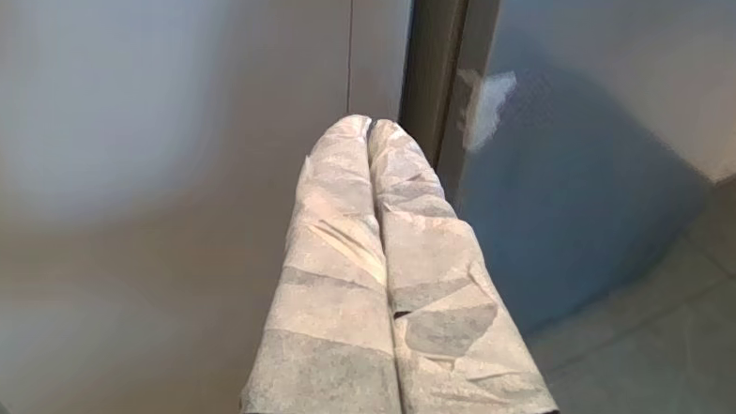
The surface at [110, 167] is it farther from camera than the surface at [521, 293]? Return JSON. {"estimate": false}
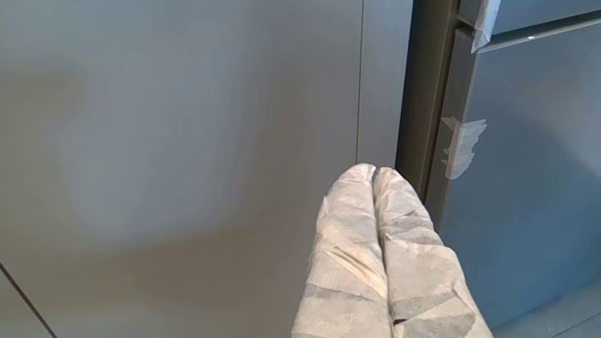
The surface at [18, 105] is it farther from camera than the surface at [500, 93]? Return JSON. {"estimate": false}
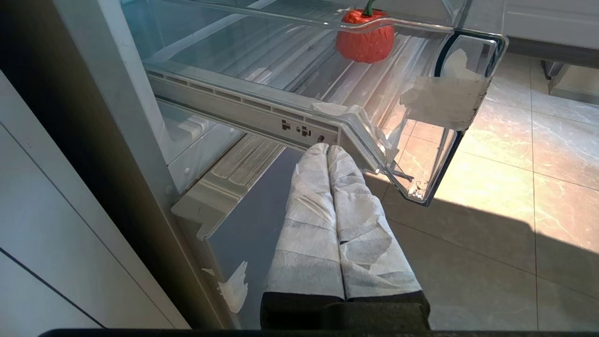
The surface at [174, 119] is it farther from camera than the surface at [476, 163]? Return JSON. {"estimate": false}
